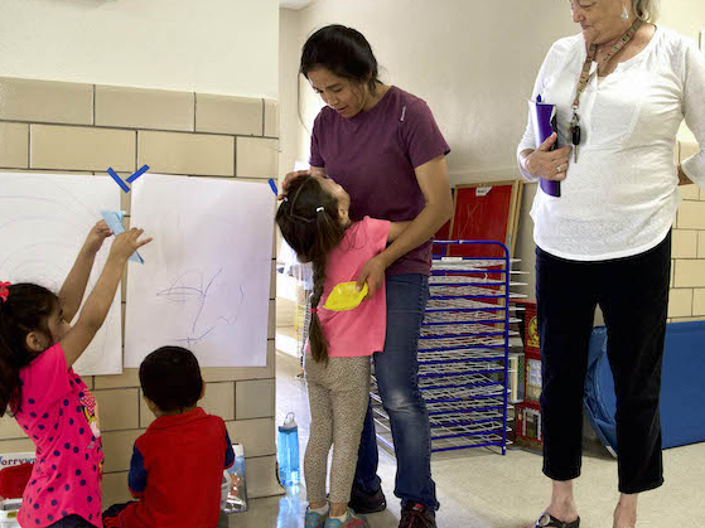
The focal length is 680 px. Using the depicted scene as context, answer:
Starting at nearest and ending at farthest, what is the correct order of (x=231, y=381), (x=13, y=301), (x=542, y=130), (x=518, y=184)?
(x=13, y=301)
(x=542, y=130)
(x=231, y=381)
(x=518, y=184)

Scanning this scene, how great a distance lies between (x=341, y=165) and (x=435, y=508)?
2.90 ft

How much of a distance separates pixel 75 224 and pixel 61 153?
0.59 ft

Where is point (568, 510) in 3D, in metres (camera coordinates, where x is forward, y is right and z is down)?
(1.70, 0.54, 0.62)

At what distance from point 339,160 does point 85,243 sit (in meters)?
0.63

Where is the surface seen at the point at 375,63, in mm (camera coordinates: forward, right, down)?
(1585, 54, -474)

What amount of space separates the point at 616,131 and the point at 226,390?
1.19 m

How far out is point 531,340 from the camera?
255 cm

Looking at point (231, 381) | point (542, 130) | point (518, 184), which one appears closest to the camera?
point (542, 130)

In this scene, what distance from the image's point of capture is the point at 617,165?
1.48 m

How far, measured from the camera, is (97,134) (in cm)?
170

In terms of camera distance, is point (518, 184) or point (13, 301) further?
point (518, 184)

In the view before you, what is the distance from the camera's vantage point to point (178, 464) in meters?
1.48

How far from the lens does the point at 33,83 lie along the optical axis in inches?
64.7

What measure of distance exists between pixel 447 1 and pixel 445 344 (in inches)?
77.6

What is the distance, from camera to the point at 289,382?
340 cm

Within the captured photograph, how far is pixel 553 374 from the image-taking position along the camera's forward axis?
164 centimetres

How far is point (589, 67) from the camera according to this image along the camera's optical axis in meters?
1.52

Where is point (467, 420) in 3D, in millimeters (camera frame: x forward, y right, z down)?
(2538, 429, 583)

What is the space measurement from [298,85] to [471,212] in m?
2.79

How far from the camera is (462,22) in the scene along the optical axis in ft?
11.0

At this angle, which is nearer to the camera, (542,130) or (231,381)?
(542,130)

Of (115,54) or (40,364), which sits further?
(115,54)
